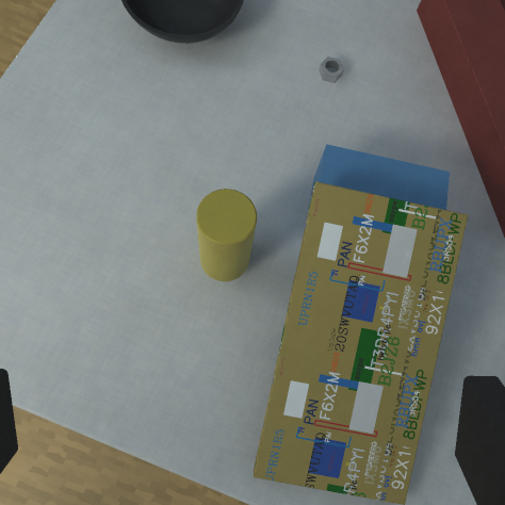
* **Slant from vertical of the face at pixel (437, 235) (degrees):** 69°
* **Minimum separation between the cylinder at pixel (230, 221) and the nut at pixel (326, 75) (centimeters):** 14 cm
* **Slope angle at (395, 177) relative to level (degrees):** 0°
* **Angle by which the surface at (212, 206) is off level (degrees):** 0°
